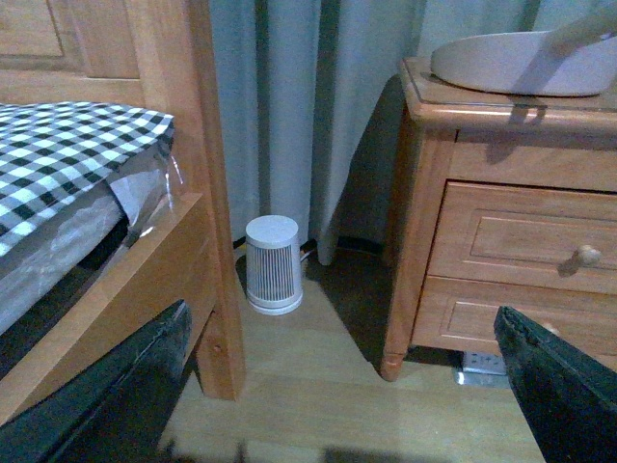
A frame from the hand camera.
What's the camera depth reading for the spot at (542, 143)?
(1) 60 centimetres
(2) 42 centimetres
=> (2)
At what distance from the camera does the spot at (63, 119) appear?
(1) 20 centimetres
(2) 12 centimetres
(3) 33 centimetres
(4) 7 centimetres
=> (3)
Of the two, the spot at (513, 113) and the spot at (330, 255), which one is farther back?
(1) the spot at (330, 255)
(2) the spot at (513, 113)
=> (1)
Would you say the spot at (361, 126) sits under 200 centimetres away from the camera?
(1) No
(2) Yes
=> (2)
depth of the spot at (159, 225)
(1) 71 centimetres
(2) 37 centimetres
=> (2)
